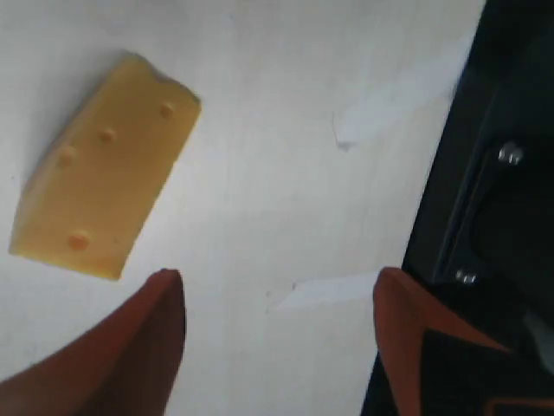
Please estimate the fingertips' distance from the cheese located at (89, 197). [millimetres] My estimate: 68 mm.
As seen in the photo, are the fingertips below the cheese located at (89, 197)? Yes.
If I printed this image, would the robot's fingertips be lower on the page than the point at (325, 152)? Yes.
